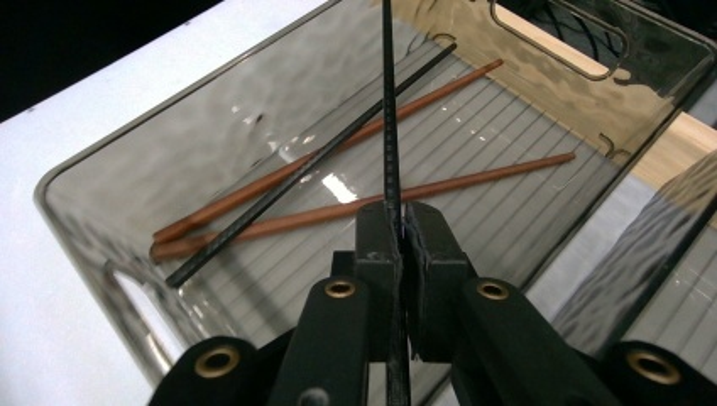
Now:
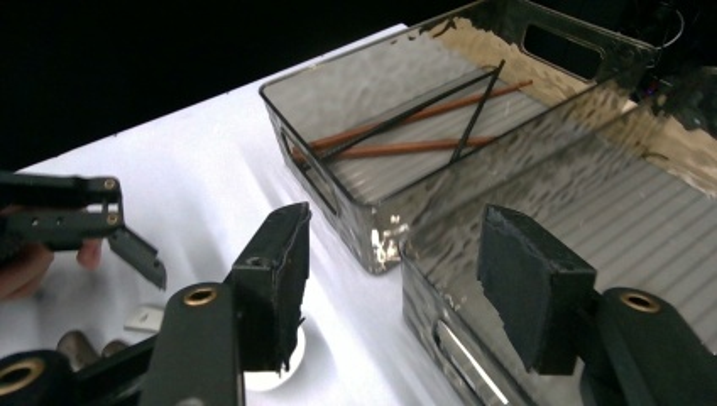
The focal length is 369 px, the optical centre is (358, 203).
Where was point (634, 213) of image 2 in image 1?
[669, 296]
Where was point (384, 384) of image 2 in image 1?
out of view
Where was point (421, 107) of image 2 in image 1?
[353, 130]
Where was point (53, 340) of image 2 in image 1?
out of view
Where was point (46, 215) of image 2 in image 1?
out of view
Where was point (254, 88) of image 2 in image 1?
[80, 97]
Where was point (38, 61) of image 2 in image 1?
out of view
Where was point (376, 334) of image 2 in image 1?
out of view
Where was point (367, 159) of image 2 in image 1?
[282, 236]
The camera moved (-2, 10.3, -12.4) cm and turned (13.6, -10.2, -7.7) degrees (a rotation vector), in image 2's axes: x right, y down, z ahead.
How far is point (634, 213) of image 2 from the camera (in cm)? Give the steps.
Same point in image 1: (669, 296)
Lens distortion: small
Corrected for the turn = (669, 296) rotated by (-13.6, 10.2, 7.7) degrees = (828, 493)
Shift in y = 493 − 213 = 280 px
Pixels from centre = 493 − 203 = 290 px
Depth = (focal length × move down − pixels from centre × move ahead) / shift = (369 × 10.3 − 290 × (-12.4)) / 280 = (3800.7 − (-3596)) / 280 = 7396.7 / 280 = 26.4 cm
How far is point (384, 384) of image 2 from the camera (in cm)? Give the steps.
Same point in image 1: out of view, so can't triangulate
Depth by eye ≈ 20.9 cm
